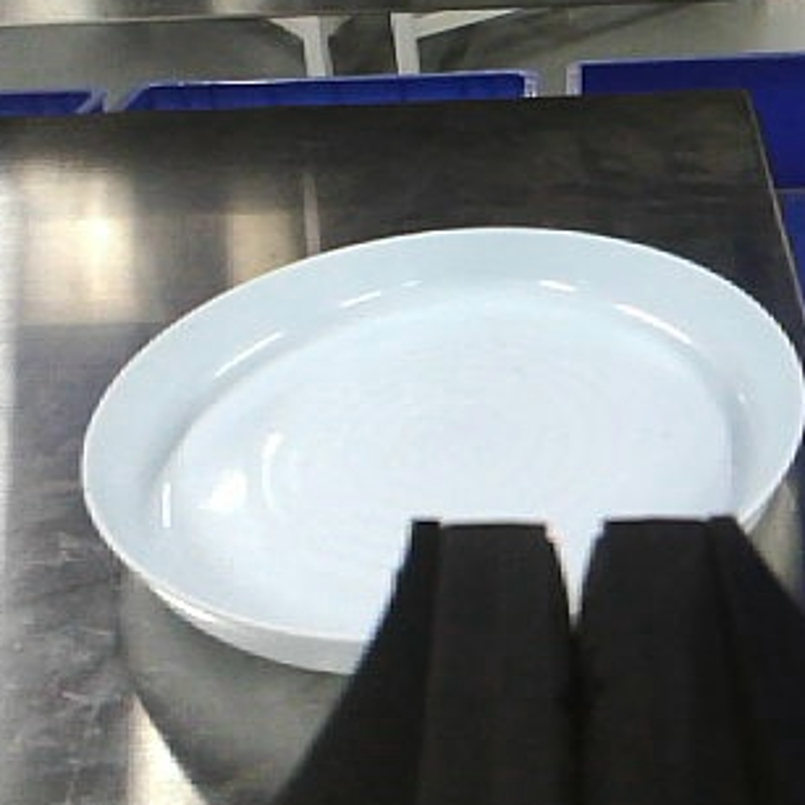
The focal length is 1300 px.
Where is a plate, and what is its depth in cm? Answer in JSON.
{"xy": [559, 378], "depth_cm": 38.6}
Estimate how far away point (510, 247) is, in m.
0.422
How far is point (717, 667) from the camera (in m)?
0.094
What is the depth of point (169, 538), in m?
0.329
